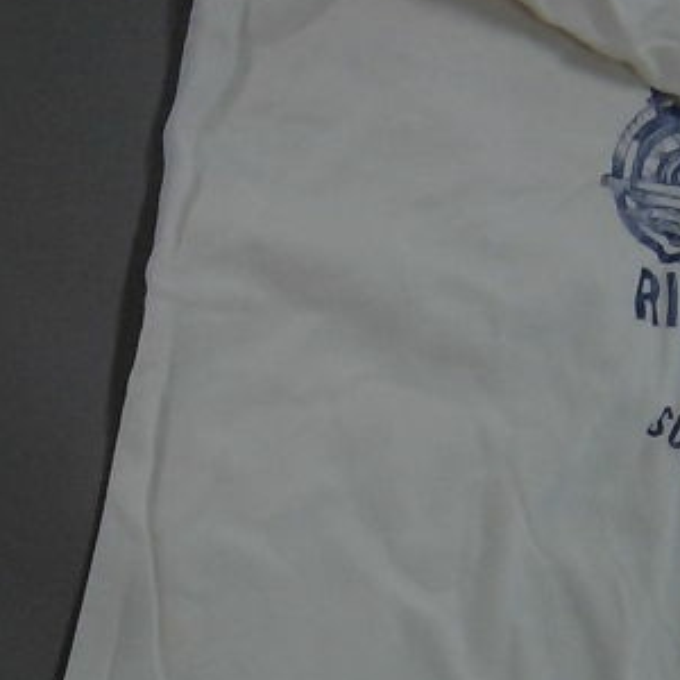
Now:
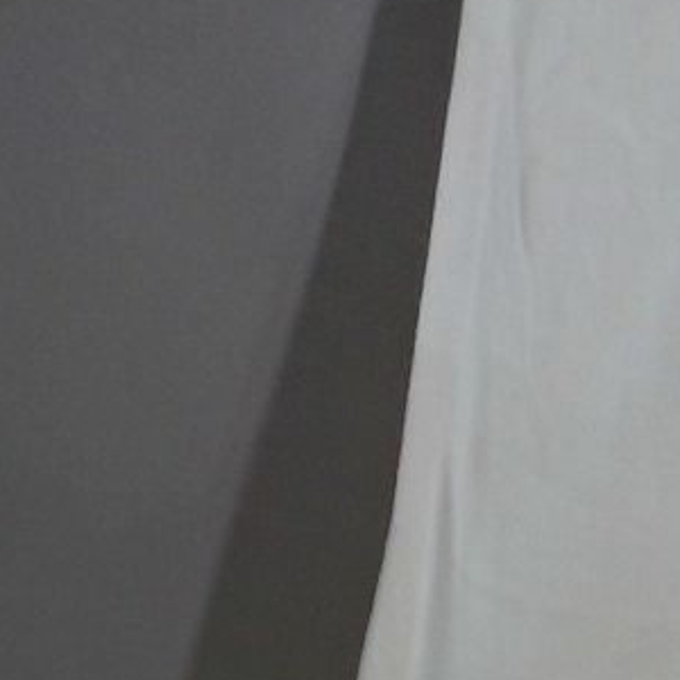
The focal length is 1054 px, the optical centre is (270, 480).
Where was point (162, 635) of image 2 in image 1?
out of view
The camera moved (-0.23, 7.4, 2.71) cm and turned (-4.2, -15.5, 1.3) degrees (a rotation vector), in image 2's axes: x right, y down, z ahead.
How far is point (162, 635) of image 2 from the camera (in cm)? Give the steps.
In image 1: out of view, so can't triangulate
Estimated depth ≈ 21.6 cm
